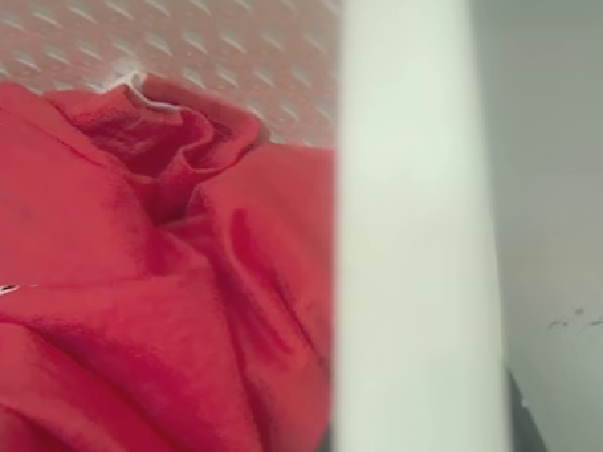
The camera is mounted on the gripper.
**Question:** What distance separates point (96, 19) from the camera?
**Answer:** I'd say 20.7 cm.

**Question:** What distance separates point (138, 53) from the camera?
**Answer:** I'd say 21.2 cm.

**Question:** What distance separates point (74, 52) from the camera?
**Answer:** I'd say 21.6 cm.

**Question:** What distance separates point (164, 5) from the camera?
**Answer:** I'd say 19.9 cm.

**Question:** If I drew a straight line from point (96, 19) to point (138, 53), how long would it be?
**Answer:** I get 1.4 cm.

**Question:** Q: distance between point (164, 5) and point (74, 52)?
**Answer:** That's roughly 3.5 cm.

